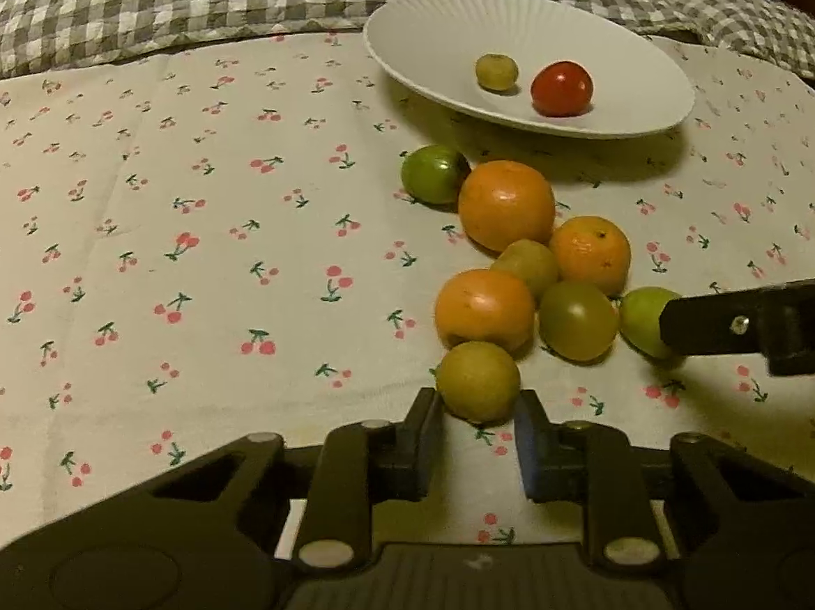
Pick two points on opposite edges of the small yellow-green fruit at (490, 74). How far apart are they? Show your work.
True size ≈ 2.6 cm
Edge pixels: (475, 74), (518, 74)
Size in the image = 518 − 475 = 43 px
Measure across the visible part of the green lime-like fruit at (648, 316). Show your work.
True size ≈ 2.9 cm
Edge pixels: (648, 286), (650, 360)
Size in the image = √((650 − 648)² + (360 − 286)²) = 74 px
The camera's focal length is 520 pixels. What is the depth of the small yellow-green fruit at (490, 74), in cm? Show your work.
Depth = focal length × true size / size in the image = 520 × 2.6 / 43 = 31.4 cm
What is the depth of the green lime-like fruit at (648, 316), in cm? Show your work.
Depth = focal length × true size / size in the image = 520 × 2.9 / 74 = 20.4 cm
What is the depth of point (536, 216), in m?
0.211
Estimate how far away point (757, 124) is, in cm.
37.3
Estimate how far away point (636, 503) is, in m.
0.073
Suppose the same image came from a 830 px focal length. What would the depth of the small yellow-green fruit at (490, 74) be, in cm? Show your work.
Depth = focal length × true size / size in the image = 830 × 2.6 / 43 = 50.2 cm
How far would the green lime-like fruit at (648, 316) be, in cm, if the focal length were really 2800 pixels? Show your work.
Depth = focal length × true size / size in the image = 2800 × 2.9 / 74 = 109.7 cm
